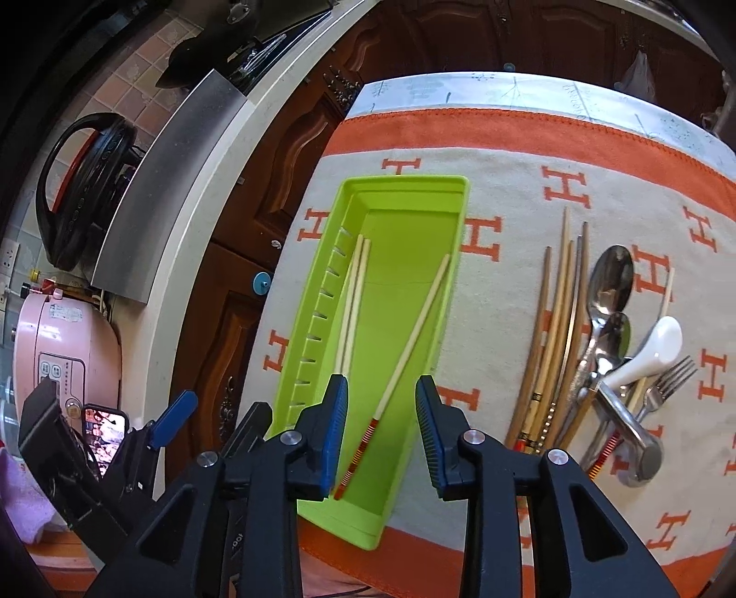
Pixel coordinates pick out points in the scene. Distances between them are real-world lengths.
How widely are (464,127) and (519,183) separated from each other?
0.339ft

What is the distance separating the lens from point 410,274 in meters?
0.243

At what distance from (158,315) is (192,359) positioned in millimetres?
93

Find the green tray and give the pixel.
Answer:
(453,239)

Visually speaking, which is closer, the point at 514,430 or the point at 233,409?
the point at 514,430

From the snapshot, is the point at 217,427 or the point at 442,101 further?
the point at 217,427

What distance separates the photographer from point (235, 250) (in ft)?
1.173

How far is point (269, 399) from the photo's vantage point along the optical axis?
276 millimetres

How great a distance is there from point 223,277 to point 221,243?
0.048 m

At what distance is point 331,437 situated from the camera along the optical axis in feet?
0.272

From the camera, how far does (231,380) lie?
1.272ft

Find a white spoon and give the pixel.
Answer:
(653, 347)

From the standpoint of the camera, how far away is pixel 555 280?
0.638 feet

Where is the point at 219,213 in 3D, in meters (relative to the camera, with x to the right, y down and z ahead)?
(-0.201, -0.128, 0.296)

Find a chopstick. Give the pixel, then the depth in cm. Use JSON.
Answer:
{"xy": [414, 331], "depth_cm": 22.8}

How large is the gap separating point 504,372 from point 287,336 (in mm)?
209

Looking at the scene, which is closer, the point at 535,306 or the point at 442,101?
the point at 535,306

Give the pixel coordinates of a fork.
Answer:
(669,382)

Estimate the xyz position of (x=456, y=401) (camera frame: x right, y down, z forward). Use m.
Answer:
(0.059, 0.066, 0.206)

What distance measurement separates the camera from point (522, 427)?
0.178m

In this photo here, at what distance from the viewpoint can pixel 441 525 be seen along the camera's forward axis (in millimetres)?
184

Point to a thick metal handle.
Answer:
(633, 430)
